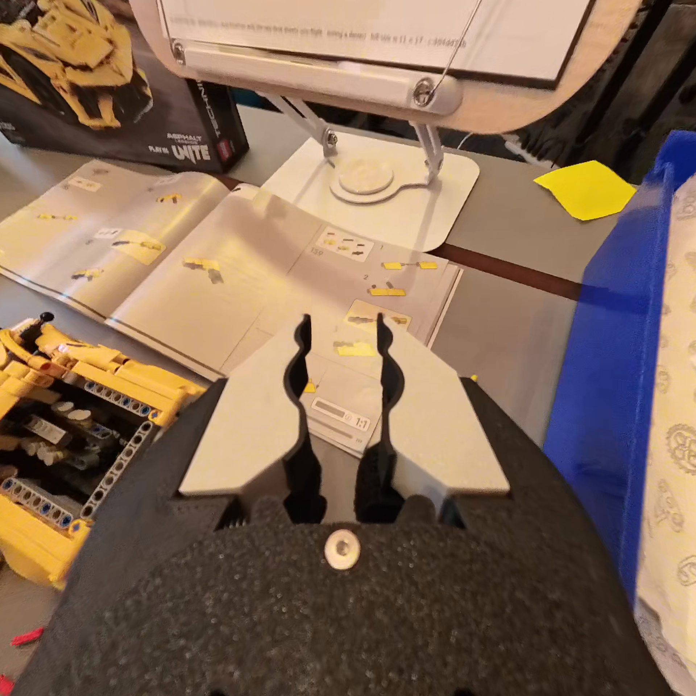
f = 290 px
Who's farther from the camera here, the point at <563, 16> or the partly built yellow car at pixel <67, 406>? I'd go with the partly built yellow car at pixel <67, 406>.
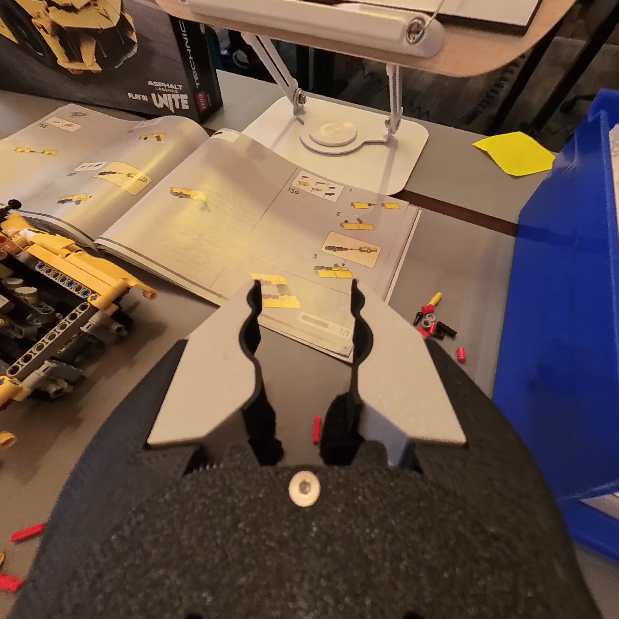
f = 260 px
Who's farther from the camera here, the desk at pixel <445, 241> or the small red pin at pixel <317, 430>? I'd go with the desk.
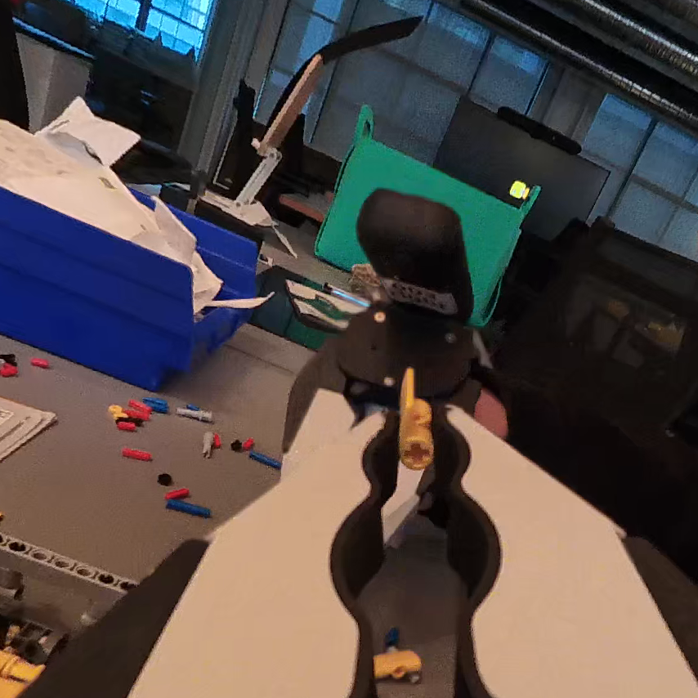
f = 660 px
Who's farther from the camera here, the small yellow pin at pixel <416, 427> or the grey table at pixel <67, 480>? I'd go with the grey table.
